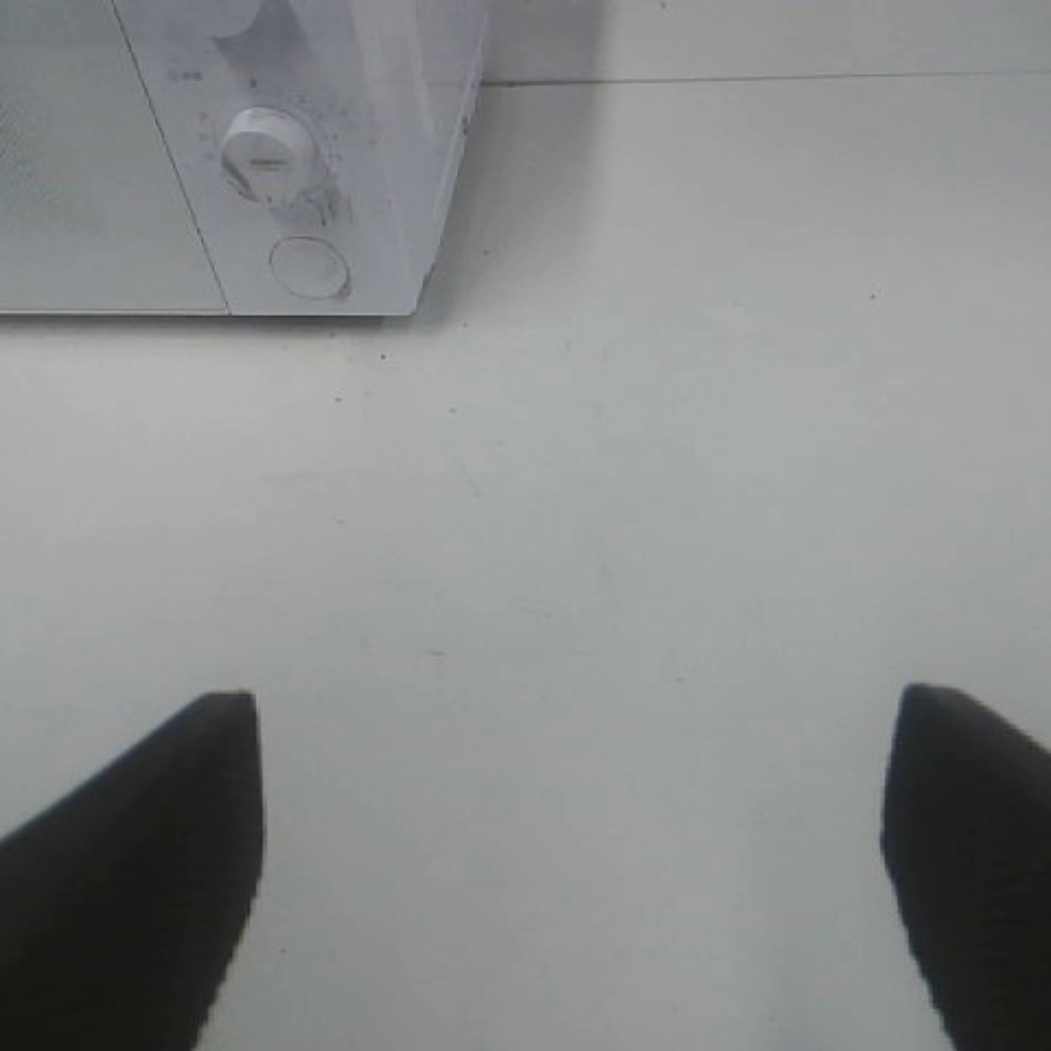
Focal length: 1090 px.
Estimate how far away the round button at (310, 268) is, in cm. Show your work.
Physical size ~ 3.6 cm
Edge pixels: (272, 268), (349, 268)
Size in pixels = 349 - 272 = 77 px
Depth = focal length * physical size / size in pixels = 1090 * 3.6 / 77 = 51.0 cm
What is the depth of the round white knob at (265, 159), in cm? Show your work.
Physical size ~ 3.9 cm
Edge pixels: (233, 183), (307, 129)
Size in pixels = sqrt((307 - 233)**2 + (183 - 129)**2) = 92 px
Depth = focal length * physical size / size in pixels = 1090 * 3.9 / 92 = 46.2 cm
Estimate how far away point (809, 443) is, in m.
0.478
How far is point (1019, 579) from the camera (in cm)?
42.3
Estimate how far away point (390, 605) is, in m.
0.433
